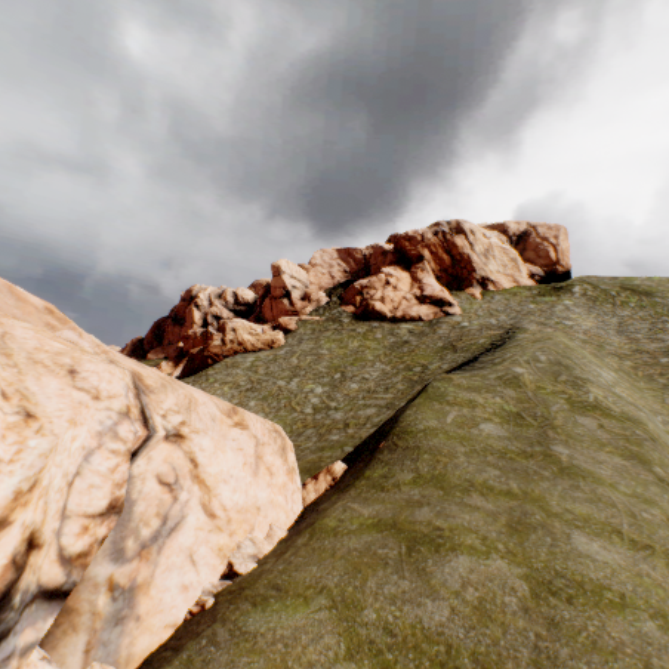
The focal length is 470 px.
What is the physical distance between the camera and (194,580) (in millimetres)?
12289

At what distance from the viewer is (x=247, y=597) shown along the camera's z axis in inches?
436

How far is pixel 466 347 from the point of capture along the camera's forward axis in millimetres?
42147

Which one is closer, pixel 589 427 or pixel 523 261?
pixel 589 427

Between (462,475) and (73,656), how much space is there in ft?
38.1

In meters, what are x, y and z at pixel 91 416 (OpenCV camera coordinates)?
(-5.16, 1.77, 10.04)

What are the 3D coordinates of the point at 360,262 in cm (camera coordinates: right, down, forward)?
(392, -1051, 7103)

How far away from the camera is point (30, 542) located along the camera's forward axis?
25.1 ft

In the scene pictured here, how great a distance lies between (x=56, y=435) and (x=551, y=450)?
16.0m

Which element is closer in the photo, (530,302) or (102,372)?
(102,372)

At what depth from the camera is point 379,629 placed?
31.8 feet

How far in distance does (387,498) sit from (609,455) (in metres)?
9.35

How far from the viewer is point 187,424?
14274 millimetres

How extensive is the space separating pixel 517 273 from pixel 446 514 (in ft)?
187

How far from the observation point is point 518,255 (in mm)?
68634

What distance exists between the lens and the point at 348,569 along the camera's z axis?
37.3 feet

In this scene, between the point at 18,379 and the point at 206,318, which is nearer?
the point at 18,379

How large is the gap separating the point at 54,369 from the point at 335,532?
8.45m

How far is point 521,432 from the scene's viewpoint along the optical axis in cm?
1953

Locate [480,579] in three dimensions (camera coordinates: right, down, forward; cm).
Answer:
(337, 568, 1070)

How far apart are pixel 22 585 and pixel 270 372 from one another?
36520mm

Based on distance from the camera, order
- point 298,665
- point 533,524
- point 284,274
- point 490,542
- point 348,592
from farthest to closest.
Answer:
point 284,274 → point 533,524 → point 490,542 → point 348,592 → point 298,665

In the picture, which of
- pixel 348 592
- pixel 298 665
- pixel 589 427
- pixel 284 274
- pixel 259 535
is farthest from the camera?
pixel 284 274
